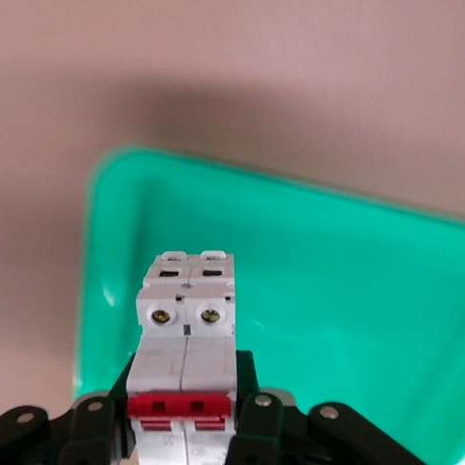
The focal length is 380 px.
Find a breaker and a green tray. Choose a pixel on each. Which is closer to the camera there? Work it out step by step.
Breaker: pixel (181, 380), depth ≈ 12.1 cm
Green tray: pixel (378, 307), depth ≈ 28.7 cm
Compare the depths: 12.1 < 28.7
Closer: breaker
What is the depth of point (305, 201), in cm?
24.4
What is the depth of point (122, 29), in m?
0.233
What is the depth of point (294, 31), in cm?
22.4
